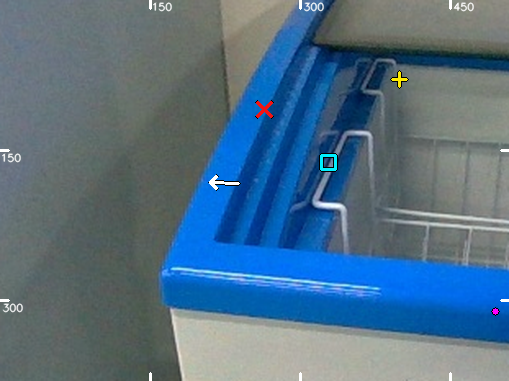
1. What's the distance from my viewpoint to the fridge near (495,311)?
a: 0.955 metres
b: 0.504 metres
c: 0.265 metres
c
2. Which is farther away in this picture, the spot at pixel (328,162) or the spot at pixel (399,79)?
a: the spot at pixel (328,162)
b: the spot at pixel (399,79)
b
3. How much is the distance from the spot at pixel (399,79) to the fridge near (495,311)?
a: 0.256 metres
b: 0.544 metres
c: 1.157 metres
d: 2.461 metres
b
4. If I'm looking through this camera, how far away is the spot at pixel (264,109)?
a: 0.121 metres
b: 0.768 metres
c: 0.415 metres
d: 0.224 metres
c
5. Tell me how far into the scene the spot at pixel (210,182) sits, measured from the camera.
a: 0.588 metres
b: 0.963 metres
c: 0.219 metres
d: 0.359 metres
d
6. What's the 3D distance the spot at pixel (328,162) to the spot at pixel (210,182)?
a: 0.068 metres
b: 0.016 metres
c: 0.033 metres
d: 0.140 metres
d
